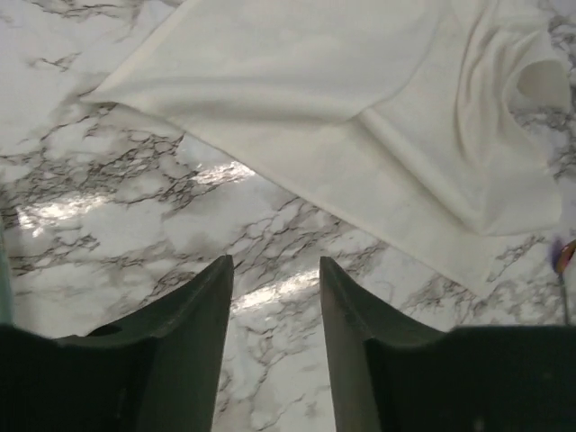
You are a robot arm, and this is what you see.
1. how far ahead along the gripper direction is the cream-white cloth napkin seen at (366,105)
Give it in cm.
23.6 cm
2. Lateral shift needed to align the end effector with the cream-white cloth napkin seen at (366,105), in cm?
right: 8.4 cm
